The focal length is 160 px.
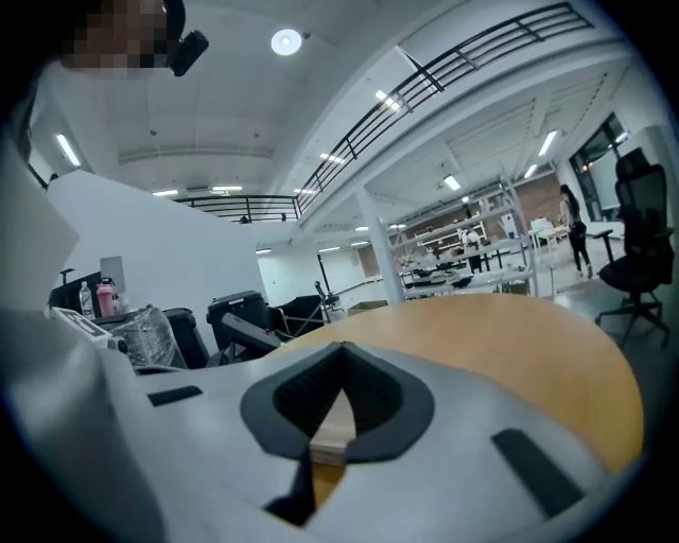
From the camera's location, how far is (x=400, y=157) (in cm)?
195.1

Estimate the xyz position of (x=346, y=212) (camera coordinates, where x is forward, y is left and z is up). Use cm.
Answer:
(422.8, -11.1, 146.6)

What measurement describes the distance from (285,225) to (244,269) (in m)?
2.381

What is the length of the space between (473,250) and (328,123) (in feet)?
17.770

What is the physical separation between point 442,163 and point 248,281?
13.581 feet

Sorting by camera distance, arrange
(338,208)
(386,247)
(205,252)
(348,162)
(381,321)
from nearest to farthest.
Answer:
(381,321) < (205,252) < (386,247) < (348,162) < (338,208)

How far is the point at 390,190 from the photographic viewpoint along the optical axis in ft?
11.692

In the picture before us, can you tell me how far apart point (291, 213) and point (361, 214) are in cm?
214.7

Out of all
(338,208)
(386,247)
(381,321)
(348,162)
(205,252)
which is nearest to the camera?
(381,321)

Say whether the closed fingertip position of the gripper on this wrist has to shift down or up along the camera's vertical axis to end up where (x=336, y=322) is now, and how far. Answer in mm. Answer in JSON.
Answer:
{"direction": "down", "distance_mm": 251}

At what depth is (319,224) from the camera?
13.404ft

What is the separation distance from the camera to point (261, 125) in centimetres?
364.5

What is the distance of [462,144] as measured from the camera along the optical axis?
2.040 meters

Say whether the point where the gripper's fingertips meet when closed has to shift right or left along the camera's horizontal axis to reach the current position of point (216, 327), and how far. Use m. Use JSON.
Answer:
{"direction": "left", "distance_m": 1.073}

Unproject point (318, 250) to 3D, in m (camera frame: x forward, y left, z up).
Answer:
(6.017, 0.891, 0.596)

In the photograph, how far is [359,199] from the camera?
2.697 metres

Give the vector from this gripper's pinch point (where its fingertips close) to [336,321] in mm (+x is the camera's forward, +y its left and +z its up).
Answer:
(738, 23, -249)

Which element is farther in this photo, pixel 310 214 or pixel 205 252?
pixel 310 214

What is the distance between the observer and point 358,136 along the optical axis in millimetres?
2591

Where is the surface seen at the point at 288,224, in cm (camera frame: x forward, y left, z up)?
(419.9, 148.9, 115.9)

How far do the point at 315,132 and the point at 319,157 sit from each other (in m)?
2.265

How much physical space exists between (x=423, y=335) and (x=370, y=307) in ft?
8.040

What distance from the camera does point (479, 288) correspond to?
1651 mm

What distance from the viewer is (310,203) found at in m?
4.411

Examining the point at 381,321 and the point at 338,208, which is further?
the point at 338,208

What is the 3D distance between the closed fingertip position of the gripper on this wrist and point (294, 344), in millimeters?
663
